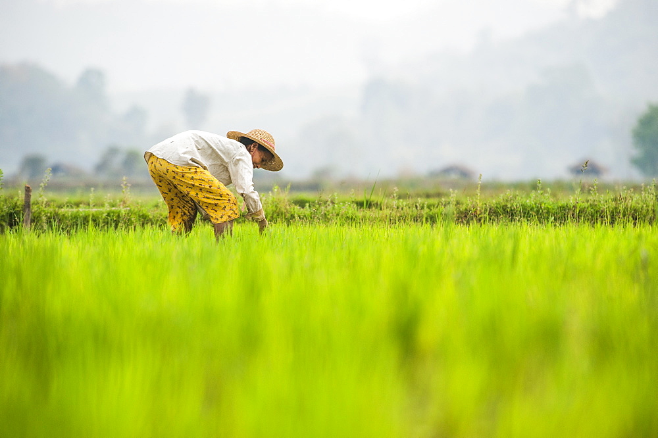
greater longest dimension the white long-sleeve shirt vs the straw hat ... The white long-sleeve shirt.
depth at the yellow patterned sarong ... 317 cm.
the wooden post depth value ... 453 cm.
